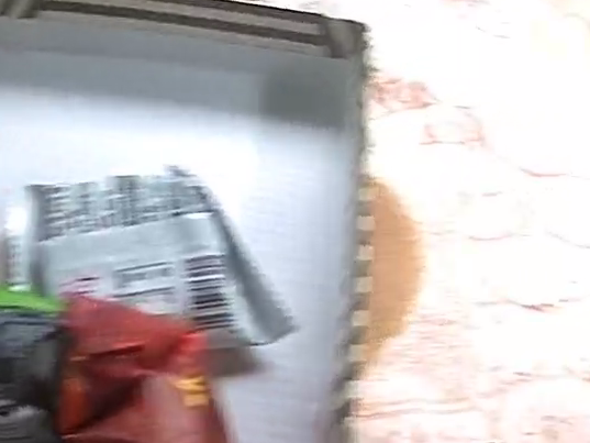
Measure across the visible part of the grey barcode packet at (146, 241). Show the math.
Physical span ≈ 7.7 cm
Edge pixels: (29, 207), (261, 275)
Span in pixels = sqrt((261 - 29)^2 + (275 - 207)^2) = 242 px
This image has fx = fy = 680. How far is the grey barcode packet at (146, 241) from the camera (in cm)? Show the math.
Depth = focal length * physical span / span in pixels = 680 * 7.7 / 242 = 21.6 cm
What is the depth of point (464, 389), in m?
0.200
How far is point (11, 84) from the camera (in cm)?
25.5
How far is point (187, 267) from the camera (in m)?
0.200
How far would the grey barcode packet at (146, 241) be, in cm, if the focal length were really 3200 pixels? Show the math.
Depth = focal length * physical span / span in pixels = 3200 * 7.7 / 242 = 101.8 cm
